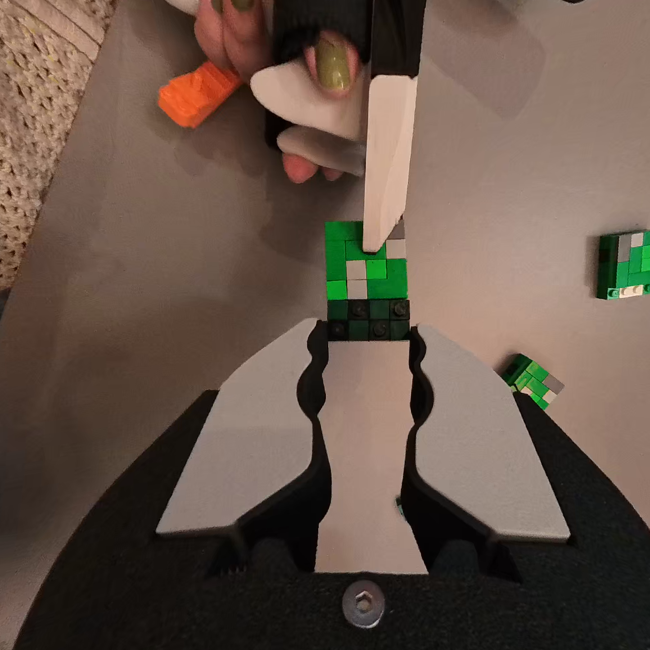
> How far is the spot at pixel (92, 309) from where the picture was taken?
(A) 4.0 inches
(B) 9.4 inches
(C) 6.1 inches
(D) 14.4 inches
B
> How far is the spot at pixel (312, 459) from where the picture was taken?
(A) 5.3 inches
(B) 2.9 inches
B
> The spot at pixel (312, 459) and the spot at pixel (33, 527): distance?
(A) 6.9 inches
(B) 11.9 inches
B
